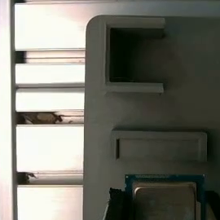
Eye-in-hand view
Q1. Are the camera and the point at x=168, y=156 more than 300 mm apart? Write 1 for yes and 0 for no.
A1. 0

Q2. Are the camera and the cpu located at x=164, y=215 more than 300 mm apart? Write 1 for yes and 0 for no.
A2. 0

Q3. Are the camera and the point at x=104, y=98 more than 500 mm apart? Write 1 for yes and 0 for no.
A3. 0

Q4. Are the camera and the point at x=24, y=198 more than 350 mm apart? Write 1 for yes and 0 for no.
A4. 0

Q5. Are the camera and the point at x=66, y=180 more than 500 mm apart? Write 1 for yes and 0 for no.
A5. 0

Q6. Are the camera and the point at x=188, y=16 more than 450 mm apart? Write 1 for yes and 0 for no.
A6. 0

